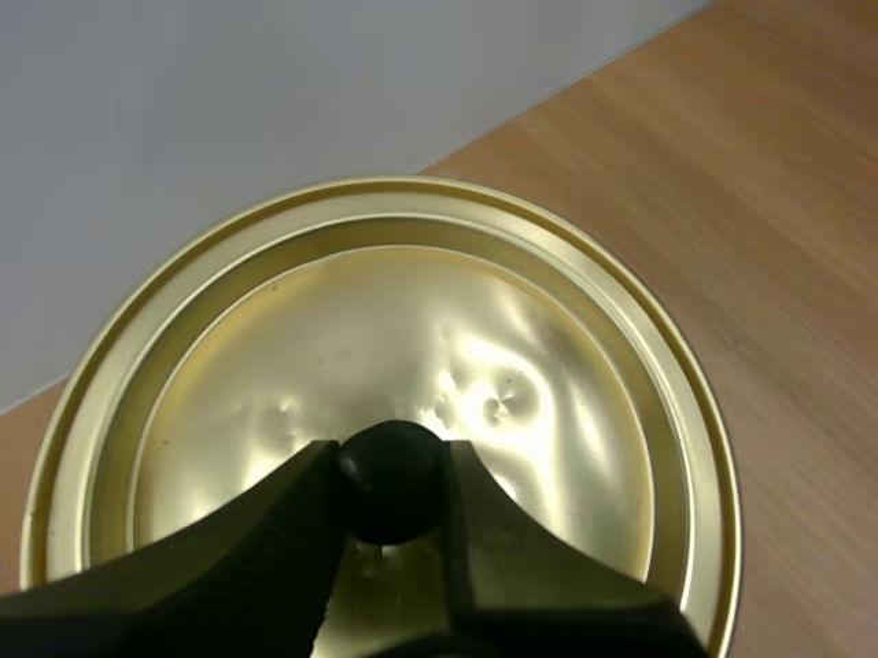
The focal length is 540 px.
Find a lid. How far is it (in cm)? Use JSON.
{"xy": [346, 307], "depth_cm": 15.1}
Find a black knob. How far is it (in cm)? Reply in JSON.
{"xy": [388, 462], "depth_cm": 11.7}
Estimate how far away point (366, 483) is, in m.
0.116
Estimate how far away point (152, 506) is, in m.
0.136
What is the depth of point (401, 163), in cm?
41.0
